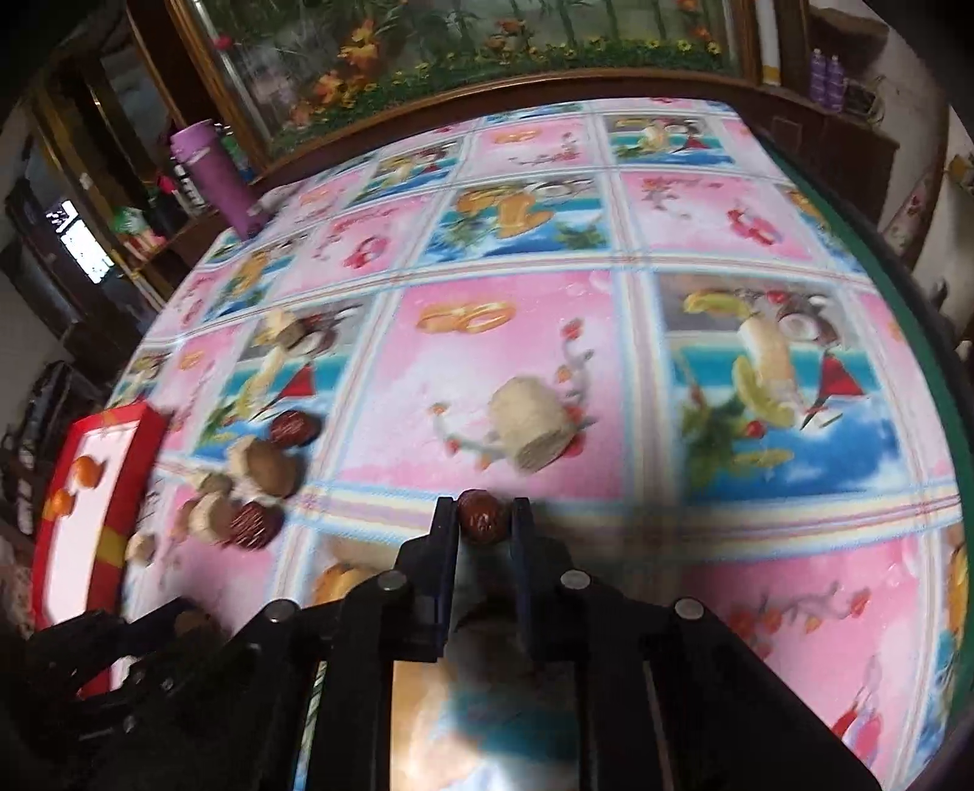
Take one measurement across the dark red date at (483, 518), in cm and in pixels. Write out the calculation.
Real size: about 1.8 cm
Edges: (483, 490), (483, 544)
Size in the image = 544 - 490 = 54 px
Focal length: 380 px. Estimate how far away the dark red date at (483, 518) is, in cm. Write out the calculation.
Distance = focal length * real size / size in the image = 380 * 1.8 / 54 = 12.7 cm
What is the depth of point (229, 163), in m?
0.352
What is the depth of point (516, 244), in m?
0.219
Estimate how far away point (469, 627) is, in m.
0.112
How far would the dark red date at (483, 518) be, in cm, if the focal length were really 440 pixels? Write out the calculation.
Distance = focal length * real size / size in the image = 440 * 1.8 / 54 = 14.7 cm
